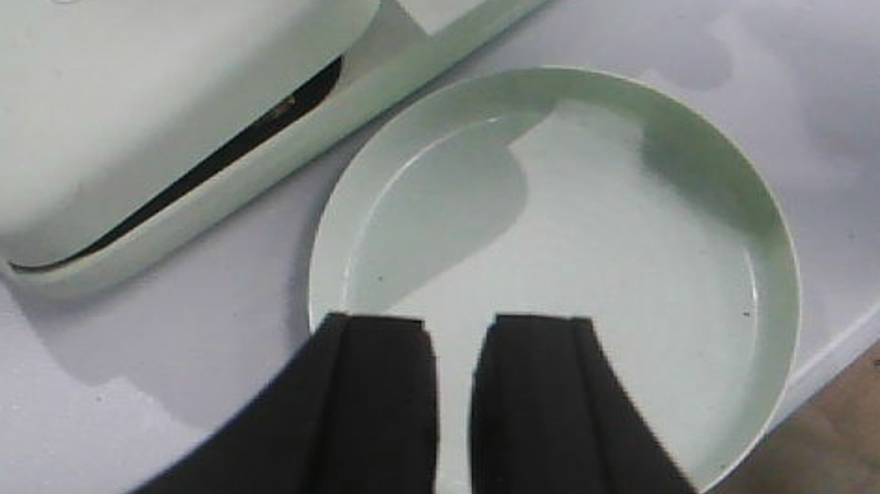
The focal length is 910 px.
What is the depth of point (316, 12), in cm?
30.0
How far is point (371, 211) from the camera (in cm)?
37.5
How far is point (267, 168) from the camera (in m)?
0.345
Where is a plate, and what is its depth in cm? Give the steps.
Pixel: (545, 192)
Edge pixels: (310, 312), (795, 259)
Apparent span = sqrt((795 - 310)^2 + (312 - 259)^2) = 488 px
True span: about 18.6 cm
Depth = focal length * true span / apparent span = 910 * 18.6 / 488 = 34.7 cm
